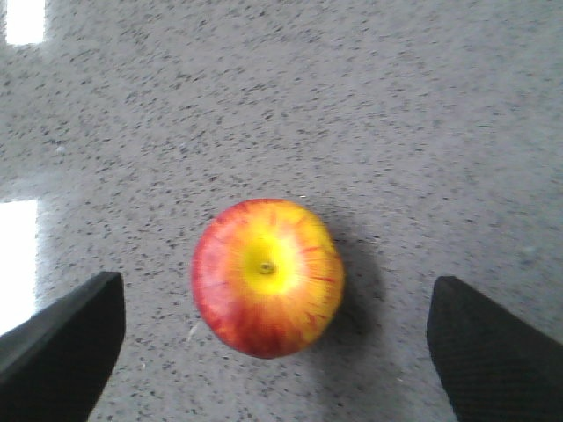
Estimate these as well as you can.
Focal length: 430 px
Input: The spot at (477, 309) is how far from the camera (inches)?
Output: ~3.6 inches
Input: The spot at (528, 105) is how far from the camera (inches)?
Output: ~11.1 inches
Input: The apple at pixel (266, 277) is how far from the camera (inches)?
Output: ~7.2 inches
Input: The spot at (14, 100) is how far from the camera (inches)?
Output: ~10.5 inches
